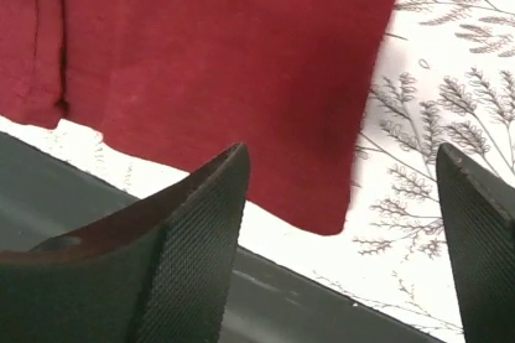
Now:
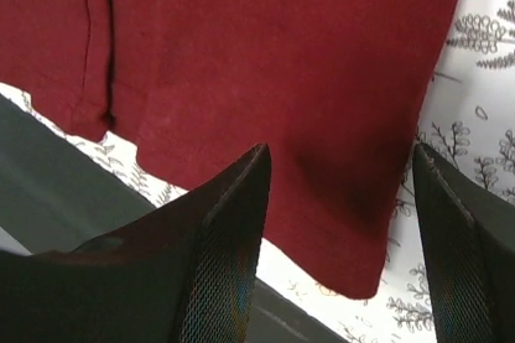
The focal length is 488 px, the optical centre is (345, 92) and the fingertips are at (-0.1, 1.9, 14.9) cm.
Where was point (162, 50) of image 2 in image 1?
[125, 31]
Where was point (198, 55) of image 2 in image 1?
[163, 33]
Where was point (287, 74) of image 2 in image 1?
[254, 46]
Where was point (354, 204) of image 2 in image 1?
[319, 155]
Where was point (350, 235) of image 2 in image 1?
[315, 182]
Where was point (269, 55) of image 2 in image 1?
[235, 29]
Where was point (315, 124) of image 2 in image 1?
[283, 86]
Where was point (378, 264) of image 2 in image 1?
[342, 206]
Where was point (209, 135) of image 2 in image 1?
[179, 108]
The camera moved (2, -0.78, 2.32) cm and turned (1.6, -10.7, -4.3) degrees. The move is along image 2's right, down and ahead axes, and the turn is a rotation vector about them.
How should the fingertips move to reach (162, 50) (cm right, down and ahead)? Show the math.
Same point in image 1: (125, 31)
Lens distortion: small
Corrected for the turn = (125, 31) rotated by (-1.6, 10.7, 4.3) degrees = (232, 36)
Parallax in x = 232 − 162 = 70 px
Pixels from centre = 232 − 345 = -113 px
Depth = (focal length × move right − pixels from centre × move ahead) ÷ parallax = (488 × 2 − (-113) × 2.32) ÷ 70 = (976 − (-262.16)) ÷ 70 = 1238.16 ÷ 70 = 17.7 cm
Right of the camera = (x − centre x) × depth ÷ focal length = (162 − 345) × 17.7 ÷ 488 = -6.6 cm
Down from the camera = (y − centre y) × depth ÷ focal length = (50 − 92) × 17.7 ÷ 488 = -1.5 cm
From the fingertips = (right, down, depth) − fingertips = (-6.6, -1.5, 17.7) − (-0.1, 1.9, 14.9) = (-6.5, -3.4, 2.8) cm
If I closed now, would that point be between the fingertips? no
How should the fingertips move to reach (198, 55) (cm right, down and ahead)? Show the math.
Same point in image 1: (163, 33)
Lens distortion: small
Corrected for the turn = (163, 33) rotated by (-1.6, 10.7, 4.3) degrees = (266, 40)
Parallax in x = 266 − 198 = 68 px
Pixels from centre = 266 − 345 = -79 px
Depth = (focal length × move right − pixels from centre × move ahead) ÷ parallax = (488 × 2 − (-79) × 2.32) ÷ 68 = (976 − (-183.28)) ÷ 68 = 1159.28 ÷ 68 = 17.0 cm
Right of the camera = (x − centre x) × depth ÷ focal length = (198 − 345) × 17.0 ÷ 488 = -5.1 cm
Down from the camera = (y − centre y) × depth ÷ focal length = (55 − 92) × 17.0 ÷ 488 = -1.3 cm
From the fingertips = (right, down, depth) − fingertips = (-5.1, -1.3, 17.0) − (-0.1, 1.9, 14.9) = (-5.0, -3.2, 2.1) cm
If I closed now, would that point be between the fingertips? no
